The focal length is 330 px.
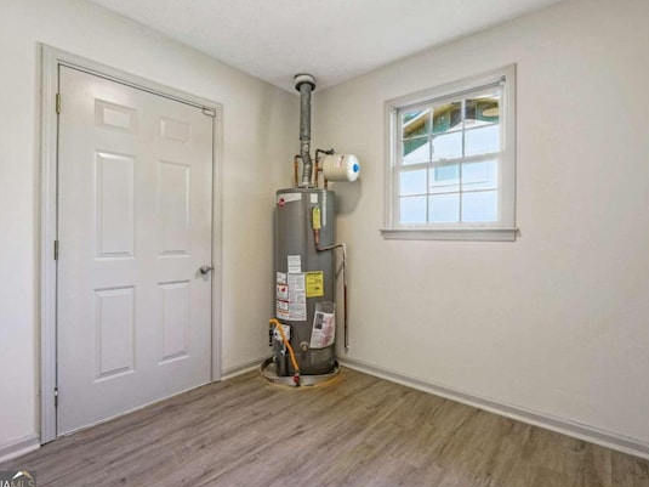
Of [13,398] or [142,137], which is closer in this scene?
[13,398]

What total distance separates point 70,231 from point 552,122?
2.98 meters

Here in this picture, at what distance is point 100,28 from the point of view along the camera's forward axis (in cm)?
214

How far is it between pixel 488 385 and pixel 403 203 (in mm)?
1483

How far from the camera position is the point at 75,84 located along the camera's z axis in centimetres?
206

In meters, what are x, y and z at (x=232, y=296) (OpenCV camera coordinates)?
(-0.77, 0.45, 2.89)

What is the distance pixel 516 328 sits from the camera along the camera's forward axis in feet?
6.89

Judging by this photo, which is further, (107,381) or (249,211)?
(249,211)

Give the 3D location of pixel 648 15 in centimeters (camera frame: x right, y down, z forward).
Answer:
(173, -122, 162)

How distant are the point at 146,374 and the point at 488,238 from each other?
2.54 meters

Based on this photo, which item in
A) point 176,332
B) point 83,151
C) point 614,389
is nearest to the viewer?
point 614,389

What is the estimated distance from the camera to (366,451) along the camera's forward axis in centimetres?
185

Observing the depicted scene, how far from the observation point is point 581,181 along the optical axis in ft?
6.01

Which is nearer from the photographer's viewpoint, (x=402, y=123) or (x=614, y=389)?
(x=614, y=389)

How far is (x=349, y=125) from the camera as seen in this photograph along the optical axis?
3.00 metres

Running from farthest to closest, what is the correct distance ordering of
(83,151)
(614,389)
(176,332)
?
(176,332) > (83,151) > (614,389)

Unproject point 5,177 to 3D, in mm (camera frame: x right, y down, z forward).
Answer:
(-1662, -346, 1855)

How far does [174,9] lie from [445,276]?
8.36 feet

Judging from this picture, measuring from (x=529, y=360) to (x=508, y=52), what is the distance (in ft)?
6.63

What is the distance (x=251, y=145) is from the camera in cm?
299

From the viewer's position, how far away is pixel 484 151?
226 cm

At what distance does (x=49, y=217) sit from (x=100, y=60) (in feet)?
3.36

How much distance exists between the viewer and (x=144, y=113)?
235 cm
